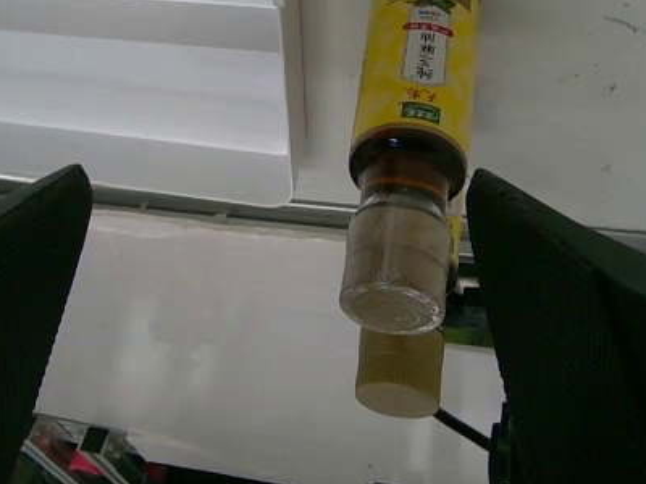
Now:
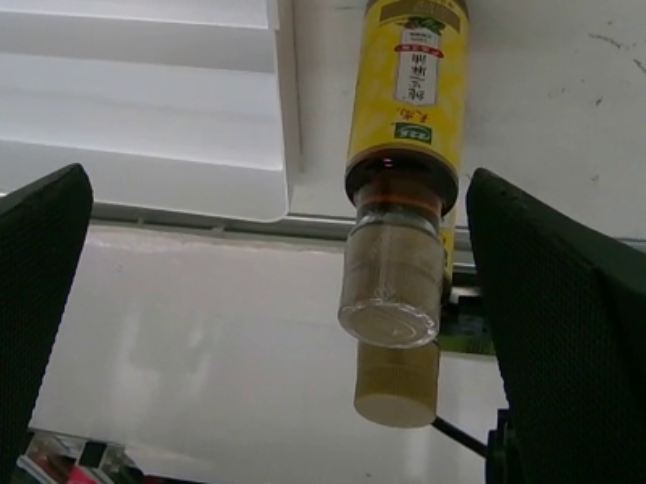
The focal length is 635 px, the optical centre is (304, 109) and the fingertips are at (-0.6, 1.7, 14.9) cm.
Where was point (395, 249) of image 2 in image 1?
[400, 231]
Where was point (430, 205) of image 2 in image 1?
[436, 188]
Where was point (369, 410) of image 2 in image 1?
[369, 399]
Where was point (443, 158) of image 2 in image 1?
[451, 139]
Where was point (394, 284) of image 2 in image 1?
[398, 267]
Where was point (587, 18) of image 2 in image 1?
[602, 0]
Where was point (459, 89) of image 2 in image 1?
[469, 69]
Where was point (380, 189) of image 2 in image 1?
[385, 170]
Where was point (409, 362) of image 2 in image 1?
[412, 349]
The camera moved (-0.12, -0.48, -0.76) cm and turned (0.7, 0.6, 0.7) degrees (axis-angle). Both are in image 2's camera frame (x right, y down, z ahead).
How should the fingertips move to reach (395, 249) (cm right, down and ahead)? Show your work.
Match in image 1: (400, 231)
Lens distortion: small
With the camera's turn undone = (400, 231) rotated by (-0.7, -0.6, -0.7) degrees = (395, 238)
Parallax in y = 238 - 249 = -11 px
Pixels from centre = 238 - 109 = 129 px
Depth = (focal length · move down - pixels from centre · move ahead) / parallax = (635 · (-0.48) - 129 · (-0.76)) / (-11) = (-304.8 - (-98.04)) / (-11) = -206.76 / (-11) = 18.8 cm
Right of the camera = (x - centre x) · depth / focal length = (395 - 304) · 18.8 / 635 = 2.7 cm
Down from the camera = (y - centre y) · depth / focal length = (249 - 109) · 18.8 / 635 = 4.1 cm
From the fingertips = (right, down, depth) - fingertips = (2.7, 4.1, 18.8) - (-0.6, 1.7, 14.9) = (3.3, 2.4, 3.9) cm
Would the fingertips close on that exact spot? no
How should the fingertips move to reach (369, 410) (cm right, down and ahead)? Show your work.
Match in image 1: (369, 399)
Lens distortion: small
With the camera's turn undone = (369, 399) rotated by (-0.7, -0.6, -0.7) degrees = (366, 407)
Parallax in x = 366 - 369 = -3 px, too small to triangulate
Depth ≈ 21.6 cm
Right of the camera = (x - centre x) · depth / focal length = (369 - 304) · 21.6 / 635 = 2.2 cm
Down from the camera = (y - centre y) · depth / focal length = (410 - 109) · 21.6 / 635 = 10.2 cm
From the fingertips = (right, down, depth) - fingertips = (2.2, 10.2, 21.6) - (-0.6, 1.7, 14.9) = (2.8, 8.5, 6.7) cm
Would the fingertips close on that exact spot? no
